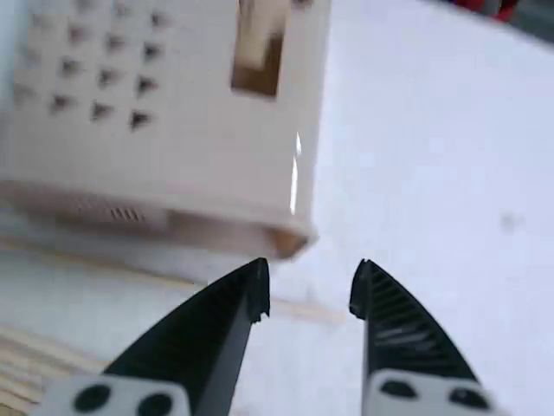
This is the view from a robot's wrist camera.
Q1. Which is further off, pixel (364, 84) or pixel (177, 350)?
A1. Pixel (364, 84) is further.

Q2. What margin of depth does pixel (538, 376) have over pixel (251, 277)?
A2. Estimated 12.0cm.

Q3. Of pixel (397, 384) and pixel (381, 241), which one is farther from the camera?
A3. It would be pixel (381, 241).

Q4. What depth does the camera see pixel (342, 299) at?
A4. Around 22.5cm.

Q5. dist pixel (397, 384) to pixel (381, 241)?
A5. Looks like 16.8cm.

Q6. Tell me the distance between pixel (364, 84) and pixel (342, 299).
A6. That's roughly 14.1cm.

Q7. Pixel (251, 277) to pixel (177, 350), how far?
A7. Roughly 3.5cm.

